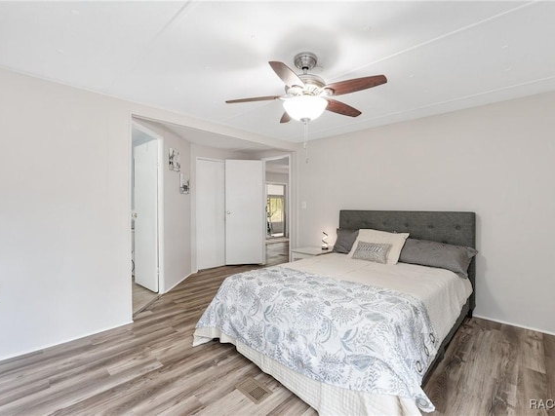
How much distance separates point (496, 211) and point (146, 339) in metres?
3.70

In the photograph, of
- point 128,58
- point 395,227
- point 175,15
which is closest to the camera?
point 175,15

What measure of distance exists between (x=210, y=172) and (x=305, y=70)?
11.4 ft

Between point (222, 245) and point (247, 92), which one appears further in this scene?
point (222, 245)

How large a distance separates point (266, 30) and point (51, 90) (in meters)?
2.05

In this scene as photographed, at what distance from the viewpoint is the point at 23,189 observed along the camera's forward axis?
2.33 meters

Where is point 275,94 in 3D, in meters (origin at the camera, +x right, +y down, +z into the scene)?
(-0.01, -1.11, 2.67)

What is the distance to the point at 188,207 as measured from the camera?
4.71 m

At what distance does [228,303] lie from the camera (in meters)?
2.28

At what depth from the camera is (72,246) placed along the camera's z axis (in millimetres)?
2564

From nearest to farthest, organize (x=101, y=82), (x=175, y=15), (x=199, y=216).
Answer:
(x=175, y=15) < (x=101, y=82) < (x=199, y=216)

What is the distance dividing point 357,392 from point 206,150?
447 cm

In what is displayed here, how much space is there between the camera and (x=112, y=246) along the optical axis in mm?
2796

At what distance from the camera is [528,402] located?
5.26 feet

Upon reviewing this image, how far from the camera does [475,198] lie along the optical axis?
288 centimetres

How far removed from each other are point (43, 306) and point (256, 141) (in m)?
3.08

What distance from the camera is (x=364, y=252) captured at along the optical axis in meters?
3.00

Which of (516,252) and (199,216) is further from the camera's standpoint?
(199,216)

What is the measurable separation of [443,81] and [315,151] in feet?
7.81

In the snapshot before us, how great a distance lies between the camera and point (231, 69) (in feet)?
7.11

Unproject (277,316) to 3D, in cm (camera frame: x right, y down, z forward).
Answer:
(0, 75, 187)

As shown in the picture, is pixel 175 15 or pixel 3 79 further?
pixel 3 79

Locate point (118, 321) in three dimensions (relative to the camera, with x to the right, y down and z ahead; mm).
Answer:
(-1606, 1158, 2827)
